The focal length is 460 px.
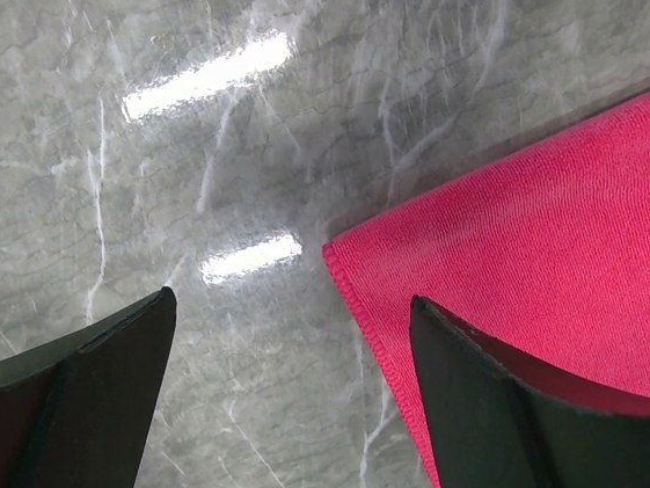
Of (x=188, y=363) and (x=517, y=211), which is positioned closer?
(x=517, y=211)

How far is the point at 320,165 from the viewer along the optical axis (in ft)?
0.604

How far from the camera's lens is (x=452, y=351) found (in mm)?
105

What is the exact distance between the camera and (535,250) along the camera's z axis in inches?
7.59

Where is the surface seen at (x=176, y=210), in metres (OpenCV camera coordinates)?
(-0.063, -0.014, 0.191)

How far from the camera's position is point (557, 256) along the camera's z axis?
19.4 centimetres

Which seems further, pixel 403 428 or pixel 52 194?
pixel 403 428

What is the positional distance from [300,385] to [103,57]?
6.65 inches

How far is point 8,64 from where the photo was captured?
16.9 cm

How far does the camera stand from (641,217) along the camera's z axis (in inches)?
7.33

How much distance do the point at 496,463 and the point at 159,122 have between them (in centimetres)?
16.2

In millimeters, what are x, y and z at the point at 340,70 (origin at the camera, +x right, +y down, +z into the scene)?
(6, -65, 171)

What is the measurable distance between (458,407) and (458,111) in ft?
0.383

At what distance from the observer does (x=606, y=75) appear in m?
0.171

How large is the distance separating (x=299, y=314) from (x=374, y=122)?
9.2cm

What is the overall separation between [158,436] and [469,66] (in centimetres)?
23.4

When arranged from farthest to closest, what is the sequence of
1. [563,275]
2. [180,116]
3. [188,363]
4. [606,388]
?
1. [188,363]
2. [563,275]
3. [180,116]
4. [606,388]

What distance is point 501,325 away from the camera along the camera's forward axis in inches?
8.14

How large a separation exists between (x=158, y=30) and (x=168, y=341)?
0.113 meters

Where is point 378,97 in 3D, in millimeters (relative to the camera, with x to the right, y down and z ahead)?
(20, -56, 174)

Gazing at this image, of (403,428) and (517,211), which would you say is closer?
(517,211)

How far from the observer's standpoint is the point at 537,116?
0.581ft

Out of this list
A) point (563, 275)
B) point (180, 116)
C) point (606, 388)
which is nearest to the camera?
point (606, 388)
